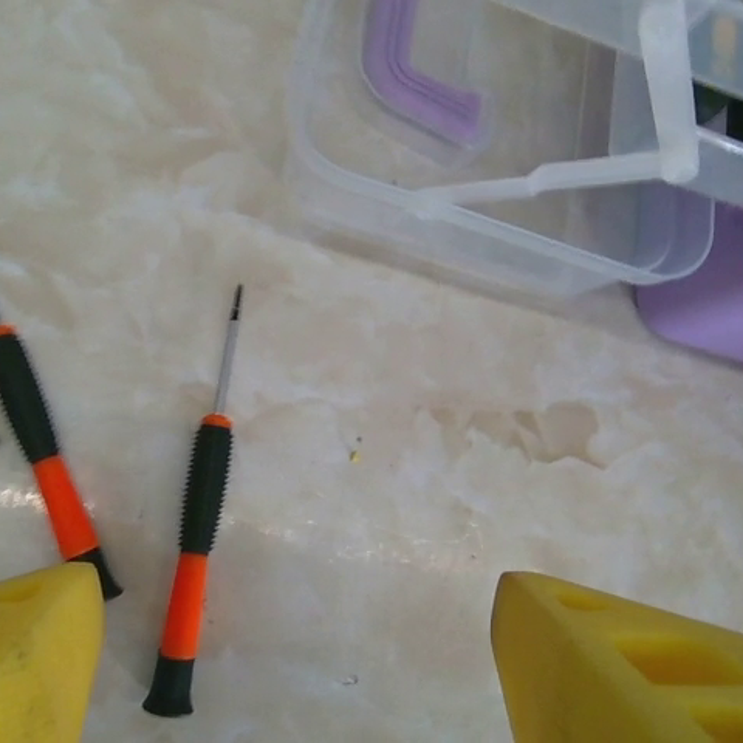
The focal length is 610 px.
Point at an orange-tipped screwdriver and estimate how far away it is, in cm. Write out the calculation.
Location: (14, 378)
Endpoints: (3, 408), (40, 393)
Apparent size = √((40 − 3)² + (408 − 393)²) = 40 px
Actual size ≈ 1.2 cm
Depth = focal length × actual size / apparent size = 610 × 1.2 / 40 = 18.3 cm
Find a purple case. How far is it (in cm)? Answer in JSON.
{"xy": [732, 310], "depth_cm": 22.6}
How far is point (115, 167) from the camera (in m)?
0.227
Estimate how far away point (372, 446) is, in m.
0.229
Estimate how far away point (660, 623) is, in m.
0.073
